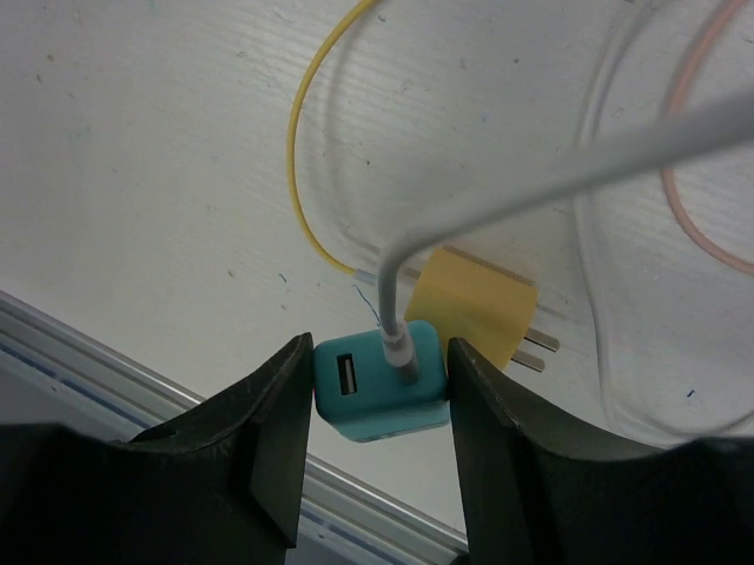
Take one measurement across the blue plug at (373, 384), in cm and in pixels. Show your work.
Real size ≈ 3.8 cm
Edges: (314, 397), (444, 370)
Apparent size = √((444 - 314)² + (397 - 370)²) = 133 px
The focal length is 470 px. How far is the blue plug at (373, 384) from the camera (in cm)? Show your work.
Distance from the camera = focal length × real size / apparent size = 470 × 3.8 / 133 = 13.4 cm
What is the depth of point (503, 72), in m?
0.143
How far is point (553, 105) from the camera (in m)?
0.143
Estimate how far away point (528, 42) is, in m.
0.137
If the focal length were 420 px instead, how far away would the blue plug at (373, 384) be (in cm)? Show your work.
Distance from the camera = focal length × real size / apparent size = 420 × 3.8 / 133 = 12.0 cm
